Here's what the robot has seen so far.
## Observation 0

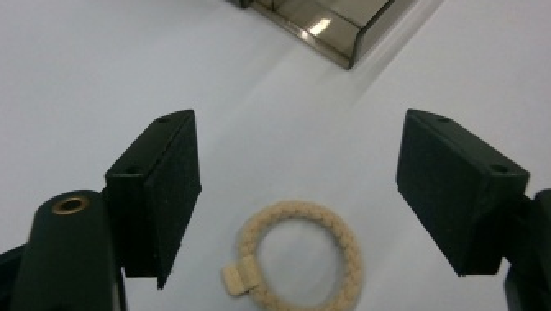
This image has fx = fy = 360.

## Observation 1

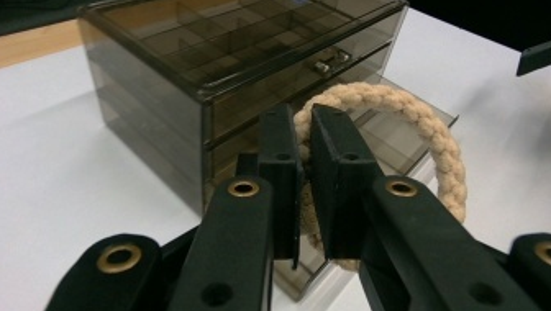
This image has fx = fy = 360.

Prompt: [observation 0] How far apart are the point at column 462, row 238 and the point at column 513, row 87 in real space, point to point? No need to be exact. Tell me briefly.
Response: 16 cm or so.

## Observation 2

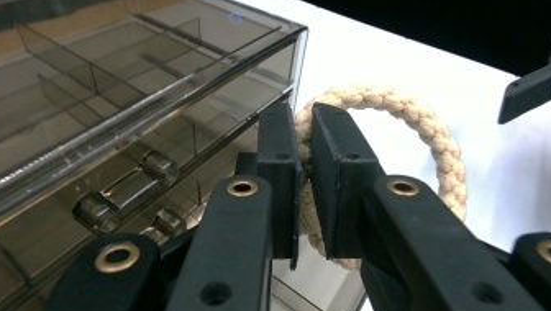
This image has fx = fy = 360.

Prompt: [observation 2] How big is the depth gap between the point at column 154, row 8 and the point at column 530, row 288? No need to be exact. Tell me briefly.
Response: Roughly 17 cm farther from the camera.

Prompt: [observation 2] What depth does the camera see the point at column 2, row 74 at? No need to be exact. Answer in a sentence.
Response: I'd estimate 19 cm.

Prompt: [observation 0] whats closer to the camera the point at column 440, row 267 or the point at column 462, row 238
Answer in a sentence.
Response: It looks like the point at column 462, row 238 is nearer.

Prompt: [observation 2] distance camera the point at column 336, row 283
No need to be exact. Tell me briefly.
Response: Looks like 19 cm.

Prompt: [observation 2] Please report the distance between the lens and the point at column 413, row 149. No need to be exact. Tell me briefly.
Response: 28 cm from the camera.

